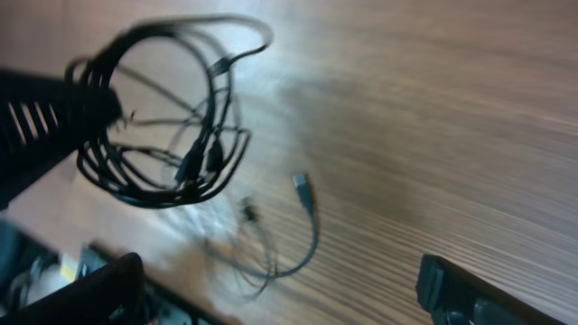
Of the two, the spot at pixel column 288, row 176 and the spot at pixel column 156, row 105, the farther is the spot at pixel column 156, row 105.
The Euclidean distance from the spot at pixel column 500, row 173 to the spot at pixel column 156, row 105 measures 16.7 inches.
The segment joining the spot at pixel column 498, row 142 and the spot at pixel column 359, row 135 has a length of 5.0 inches.
